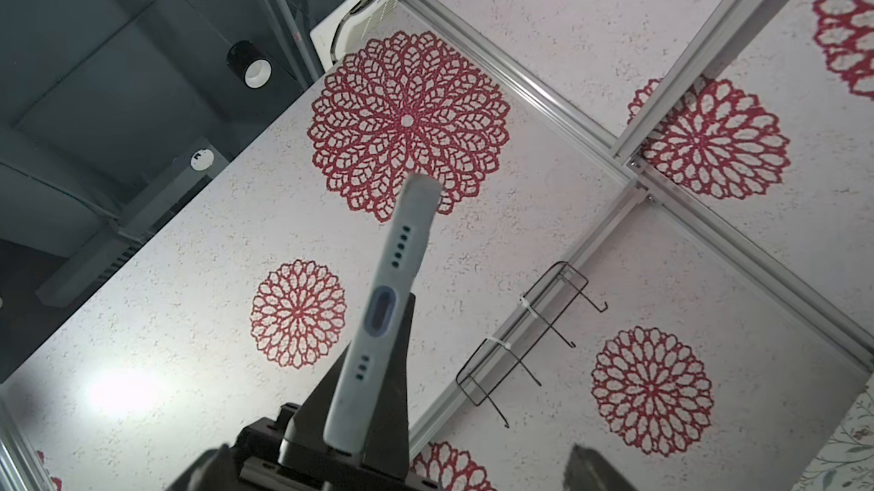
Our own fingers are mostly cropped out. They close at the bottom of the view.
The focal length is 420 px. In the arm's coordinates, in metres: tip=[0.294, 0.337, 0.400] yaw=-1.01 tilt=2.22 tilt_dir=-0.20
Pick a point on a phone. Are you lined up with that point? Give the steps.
Phone: at (358, 389)
Where the gripper would land if it went straight down: (398, 473)
Offset right in the picture ≈ 0.004 m
Offset up in the picture ≈ 0.003 m
Picture right, in the arm's axes = (cos(yaw), sin(yaw)) = (cos(-1.01), sin(-1.01)) = (0.532, -0.847)
Picture up, in the arm's axes = (-sin(yaw), cos(yaw)) = (0.847, 0.532)
Move = offset right × picture right + offset up × picture up = 0.004 × (0.532, -0.847) + 0.003 × (0.847, 0.532) = (0.005, -0.002) m
New position = tip + move = (0.294, 0.337) + (0.005, -0.002) = (0.299, 0.335) m
Distance to move = √(0.005² + (-0.002)²) = 0.005 m
Lined up (within 0.02 m)? 0.005 < 0.02, so yes
